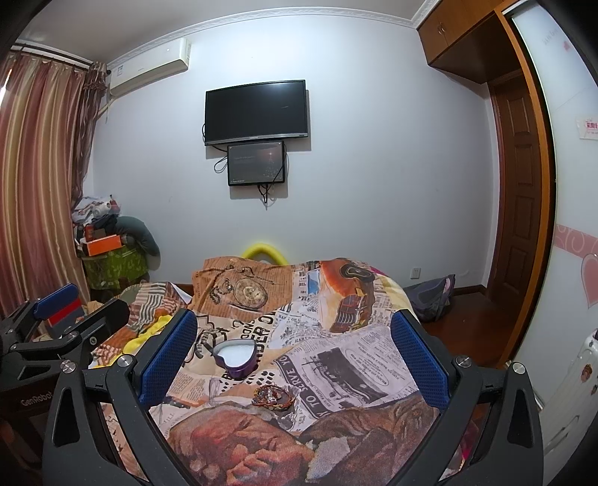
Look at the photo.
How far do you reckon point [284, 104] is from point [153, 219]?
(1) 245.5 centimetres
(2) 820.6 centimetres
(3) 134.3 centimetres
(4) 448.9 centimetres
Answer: 3
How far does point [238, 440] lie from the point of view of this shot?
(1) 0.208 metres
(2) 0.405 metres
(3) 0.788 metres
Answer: 1
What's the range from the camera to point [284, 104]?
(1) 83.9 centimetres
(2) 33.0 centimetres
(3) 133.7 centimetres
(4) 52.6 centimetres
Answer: 3
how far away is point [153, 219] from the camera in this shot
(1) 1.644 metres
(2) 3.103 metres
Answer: 1
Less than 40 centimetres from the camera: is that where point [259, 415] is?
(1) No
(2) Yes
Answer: 2
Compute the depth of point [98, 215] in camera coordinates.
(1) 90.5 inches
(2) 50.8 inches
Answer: 2
